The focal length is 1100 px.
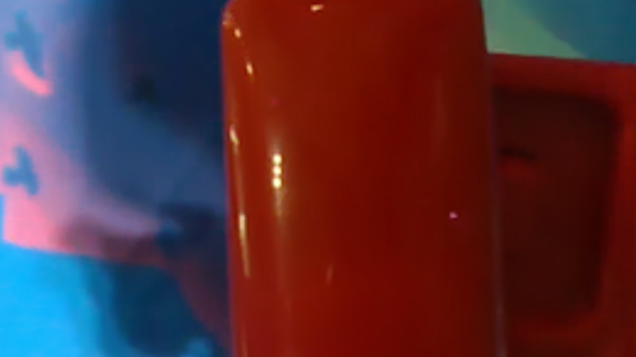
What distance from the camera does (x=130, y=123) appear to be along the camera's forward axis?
0.296m

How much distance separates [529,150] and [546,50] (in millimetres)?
61

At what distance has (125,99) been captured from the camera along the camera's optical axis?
29.6cm

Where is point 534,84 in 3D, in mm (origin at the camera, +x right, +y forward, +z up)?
(48, 254, 21)

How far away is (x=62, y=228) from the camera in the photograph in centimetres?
29.4

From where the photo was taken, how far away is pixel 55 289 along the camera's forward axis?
29.3 cm

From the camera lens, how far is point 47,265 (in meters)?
0.293

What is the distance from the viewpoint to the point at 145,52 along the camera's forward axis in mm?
297

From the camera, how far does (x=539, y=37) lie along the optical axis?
0.309 meters

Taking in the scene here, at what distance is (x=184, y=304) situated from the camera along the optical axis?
297mm

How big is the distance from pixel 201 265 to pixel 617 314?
0.106 meters

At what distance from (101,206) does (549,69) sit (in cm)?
12.0

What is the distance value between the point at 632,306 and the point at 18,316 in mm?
154

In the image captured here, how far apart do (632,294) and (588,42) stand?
84 millimetres

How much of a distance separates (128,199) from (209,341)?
1.74 inches

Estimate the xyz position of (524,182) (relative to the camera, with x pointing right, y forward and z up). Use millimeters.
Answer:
(46, 258, -1)

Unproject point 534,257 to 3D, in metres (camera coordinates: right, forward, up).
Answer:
(0.048, 0.258, -0.018)

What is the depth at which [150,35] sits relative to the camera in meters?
0.297
